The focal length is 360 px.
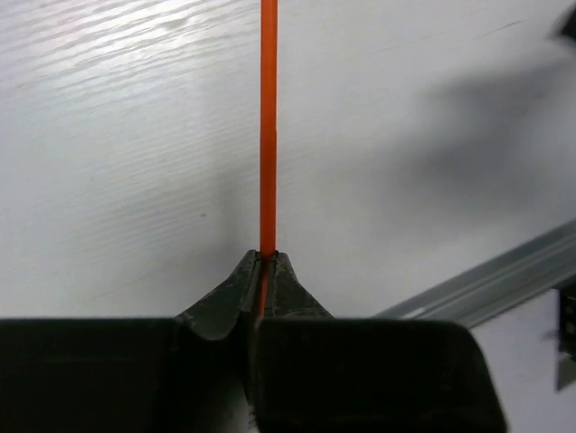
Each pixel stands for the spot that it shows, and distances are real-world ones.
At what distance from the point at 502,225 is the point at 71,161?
0.928 feet

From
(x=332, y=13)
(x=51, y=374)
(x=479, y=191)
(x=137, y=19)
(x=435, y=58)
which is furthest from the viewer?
(x=479, y=191)

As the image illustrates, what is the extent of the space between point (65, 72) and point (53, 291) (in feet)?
0.36

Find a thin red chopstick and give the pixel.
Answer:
(268,117)

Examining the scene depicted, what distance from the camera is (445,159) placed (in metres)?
0.23

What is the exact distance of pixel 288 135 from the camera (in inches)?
7.87

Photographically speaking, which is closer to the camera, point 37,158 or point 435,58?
point 37,158

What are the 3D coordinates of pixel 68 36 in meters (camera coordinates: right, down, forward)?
(-0.100, -0.082, 0.158)

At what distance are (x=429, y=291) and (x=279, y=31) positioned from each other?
7.91 inches

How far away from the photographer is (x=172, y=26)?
16.9 centimetres

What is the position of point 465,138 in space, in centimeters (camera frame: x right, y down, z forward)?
(11.6, -5.1, 23.4)

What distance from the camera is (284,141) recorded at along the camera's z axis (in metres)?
0.20

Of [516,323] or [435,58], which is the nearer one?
[435,58]

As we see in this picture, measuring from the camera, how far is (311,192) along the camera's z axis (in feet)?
0.70

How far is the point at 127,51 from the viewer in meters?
0.17

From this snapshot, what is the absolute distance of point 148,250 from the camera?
0.637ft

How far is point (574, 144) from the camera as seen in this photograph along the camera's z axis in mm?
263

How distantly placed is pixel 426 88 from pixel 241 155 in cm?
12.0
